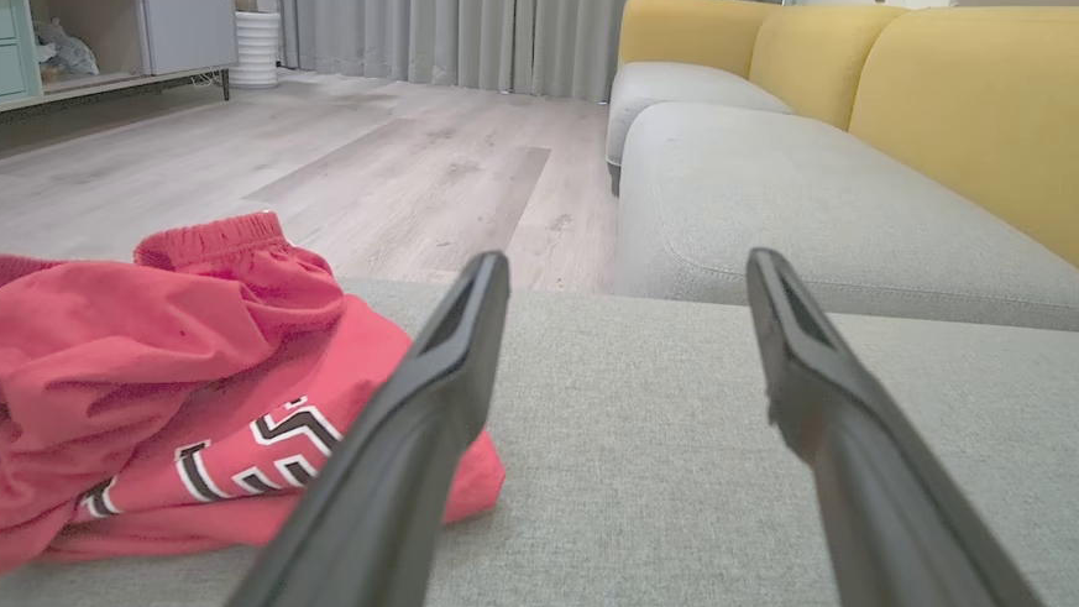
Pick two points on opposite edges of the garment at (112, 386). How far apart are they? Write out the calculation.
Real size ≈ 11.3 cm
Edges: (96, 261), (135, 555)
Apparent size = sqrt((135 - 96)^2 + (555 - 261)^2) = 297 px
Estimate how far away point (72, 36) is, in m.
2.077
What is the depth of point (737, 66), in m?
2.793
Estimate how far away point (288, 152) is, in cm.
200.0
